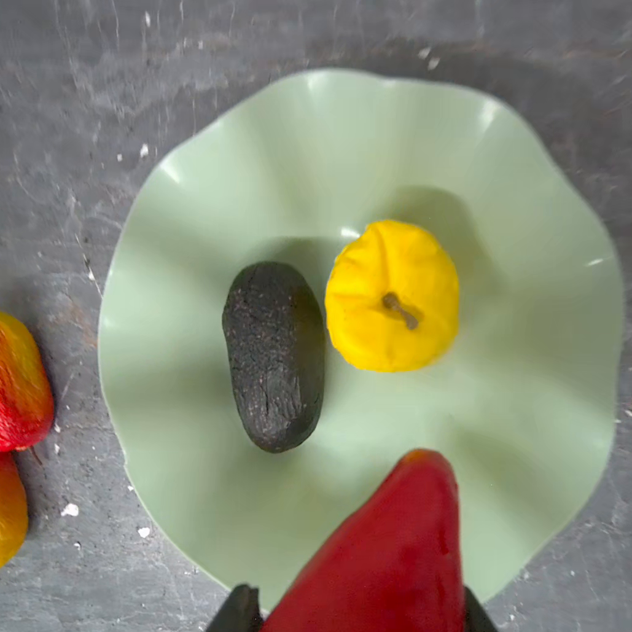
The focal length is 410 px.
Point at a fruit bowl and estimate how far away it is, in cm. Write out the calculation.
Position in the image: (341, 149)
Opposite edges: (99, 345), (622, 327)
Span in pixels = √((622 − 99)² + (345 − 327)²) = 523 px
Physical span ≈ 22.8 cm
Depth = focal length × physical span ÷ span in pixels = 410 × 22.8 ÷ 523 = 17.9 cm
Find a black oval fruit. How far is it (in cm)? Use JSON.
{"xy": [271, 320], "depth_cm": 19.7}
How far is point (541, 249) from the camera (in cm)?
18.0
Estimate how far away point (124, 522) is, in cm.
26.4
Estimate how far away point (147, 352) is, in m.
0.200
